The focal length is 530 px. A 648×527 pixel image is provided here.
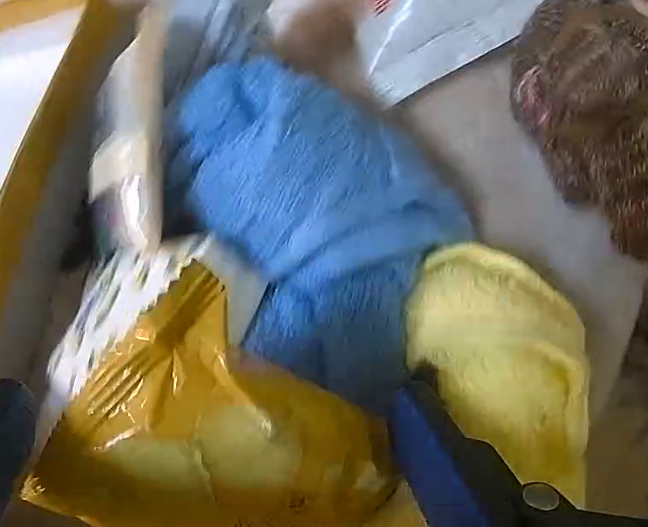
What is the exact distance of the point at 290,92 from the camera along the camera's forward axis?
135 millimetres

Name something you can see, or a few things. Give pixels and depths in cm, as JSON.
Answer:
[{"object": "crinkly yellow bag", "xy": [210, 467], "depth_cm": 9.3}]

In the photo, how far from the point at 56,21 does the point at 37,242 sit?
0.126 metres

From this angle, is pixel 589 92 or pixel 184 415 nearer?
pixel 184 415

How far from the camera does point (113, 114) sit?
5.64 inches

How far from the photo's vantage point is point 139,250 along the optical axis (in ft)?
0.458

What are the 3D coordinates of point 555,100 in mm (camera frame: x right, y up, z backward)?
(65, 42, -129)

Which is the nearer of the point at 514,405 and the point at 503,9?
the point at 514,405

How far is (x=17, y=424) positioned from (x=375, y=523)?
0.267 ft

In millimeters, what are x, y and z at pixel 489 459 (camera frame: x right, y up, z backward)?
(31, -34, -87)

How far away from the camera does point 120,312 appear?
13.6 cm

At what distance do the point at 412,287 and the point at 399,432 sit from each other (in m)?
0.042

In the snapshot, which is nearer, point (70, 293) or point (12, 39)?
point (70, 293)

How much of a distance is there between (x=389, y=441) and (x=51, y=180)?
164 millimetres

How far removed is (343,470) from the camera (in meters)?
0.102

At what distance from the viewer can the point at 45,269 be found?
0.642 feet

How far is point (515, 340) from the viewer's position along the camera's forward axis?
11.3 cm

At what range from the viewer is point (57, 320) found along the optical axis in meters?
0.196
